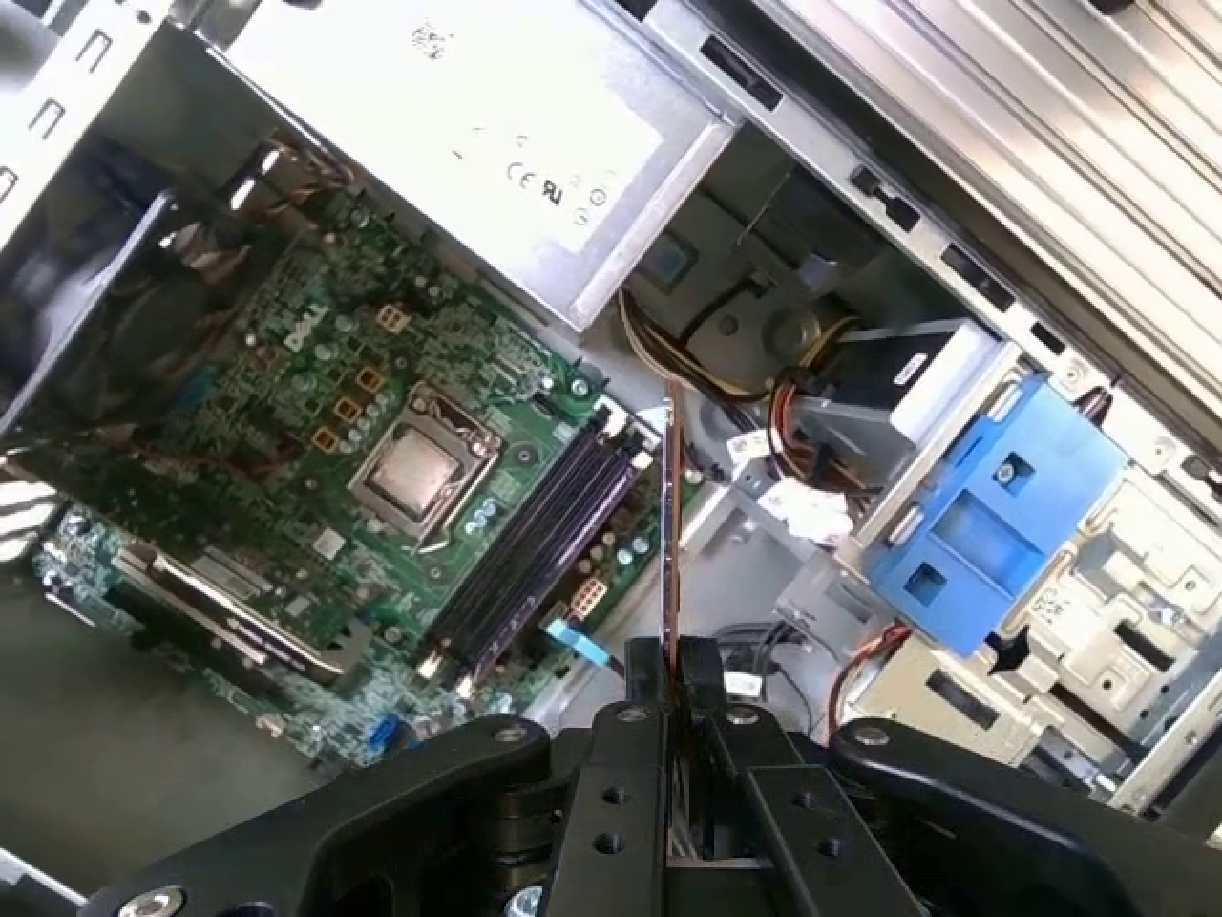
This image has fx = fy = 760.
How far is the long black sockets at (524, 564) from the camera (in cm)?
38.1
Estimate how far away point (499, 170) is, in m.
0.22
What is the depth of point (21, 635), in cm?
34.0
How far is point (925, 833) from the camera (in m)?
0.10
